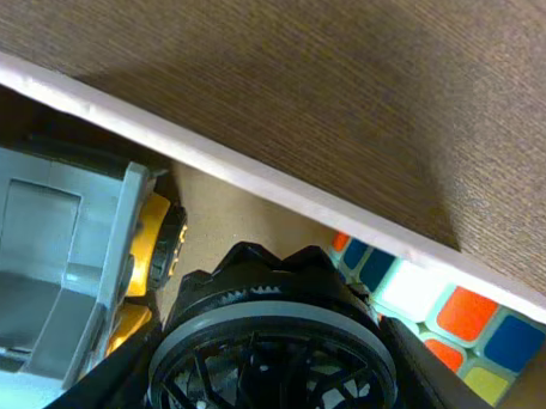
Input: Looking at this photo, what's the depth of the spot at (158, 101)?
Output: 15.6 centimetres
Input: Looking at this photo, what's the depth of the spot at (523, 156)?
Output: 17.6 centimetres
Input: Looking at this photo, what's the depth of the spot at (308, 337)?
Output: 7.6 centimetres
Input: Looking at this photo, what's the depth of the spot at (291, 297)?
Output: 7.9 centimetres
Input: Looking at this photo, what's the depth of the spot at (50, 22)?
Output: 14.7 centimetres
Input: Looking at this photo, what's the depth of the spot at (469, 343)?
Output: 12.0 centimetres
